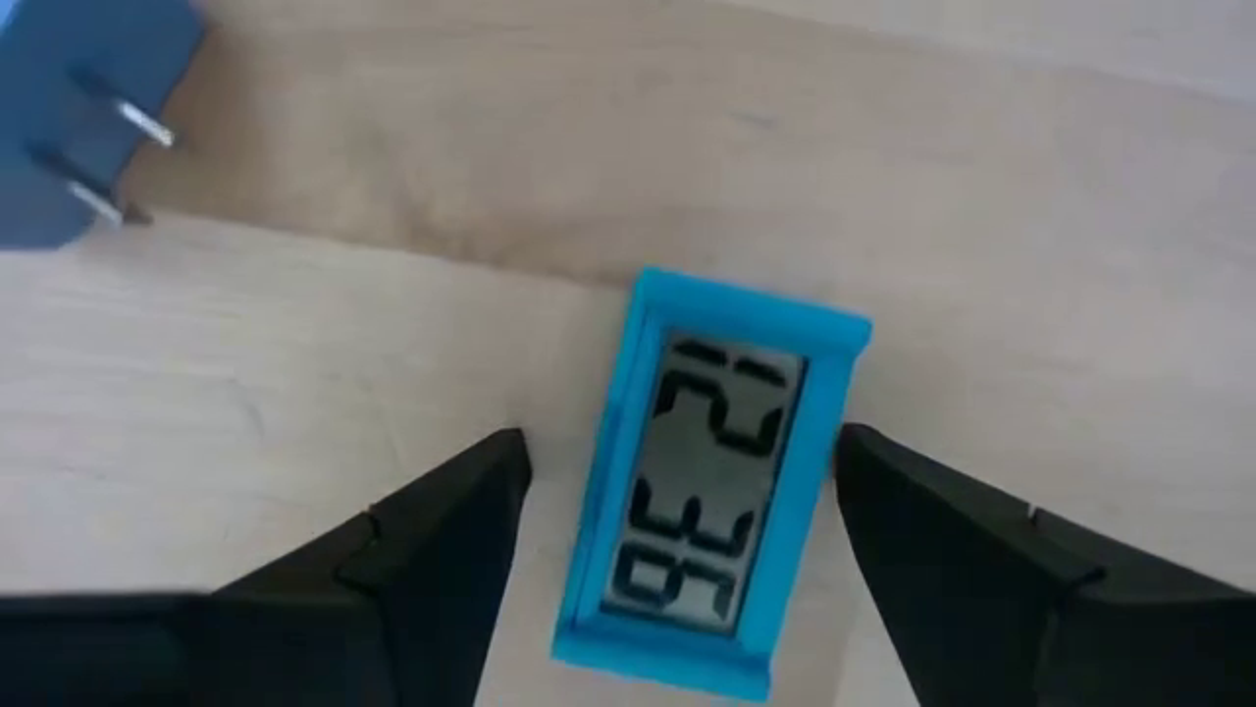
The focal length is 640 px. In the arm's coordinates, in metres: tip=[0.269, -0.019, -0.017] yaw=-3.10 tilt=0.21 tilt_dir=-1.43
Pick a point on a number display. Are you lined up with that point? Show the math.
Number display: pixel (717, 482)
Where the gripper would land: (685, 458)
Offset right in the picture ≈ 0.004 m
Offset up in the picture ≈ 0.002 m
Picture right, in the arm's axes = (cos(yaw), sin(yaw)) = (cos(-3.10), sin(-3.10)) = (-0.999, -0.042)
Picture up, in the arm's axes = (-sin(yaw), cos(yaw)) = (0.042, -0.999)
Move = offset right * picture right + offset up * picture up = 0.004 * (-0.999, -0.042) + 0.002 * (0.042, -0.999) = (-0.004, -0.002) m
Target = tip + move = (0.269, -0.019) + (-0.004, -0.002) = (0.265, -0.021) m
Distance to move = sqrt((-0.004)^2 + (-0.002)^2) = 0.004 m
Lined up (within 0.02 m)? 0.004 < 0.02, so yes
